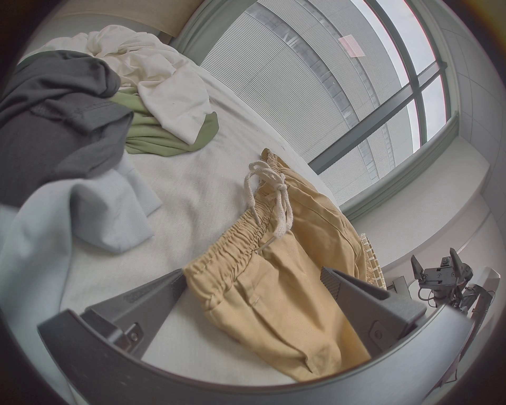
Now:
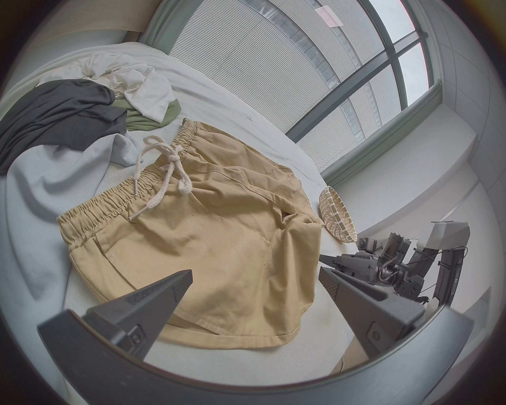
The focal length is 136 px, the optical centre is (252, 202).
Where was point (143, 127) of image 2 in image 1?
[159, 149]
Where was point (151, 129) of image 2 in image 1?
[175, 154]
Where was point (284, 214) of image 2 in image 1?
hidden
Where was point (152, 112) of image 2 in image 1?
[179, 124]
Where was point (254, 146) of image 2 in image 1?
hidden
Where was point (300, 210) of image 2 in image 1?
hidden
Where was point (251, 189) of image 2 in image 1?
hidden
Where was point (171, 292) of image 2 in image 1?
on the gripper
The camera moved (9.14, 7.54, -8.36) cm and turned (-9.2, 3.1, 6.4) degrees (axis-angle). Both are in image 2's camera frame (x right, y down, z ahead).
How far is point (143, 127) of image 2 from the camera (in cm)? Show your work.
Same point in image 1: (159, 149)
Lens distortion: too large to triangulate
Depth ~ 17.9 cm
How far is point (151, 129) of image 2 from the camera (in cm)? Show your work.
Same point in image 1: (175, 154)
Lens distortion: too large to triangulate
Depth ~ 19.8 cm
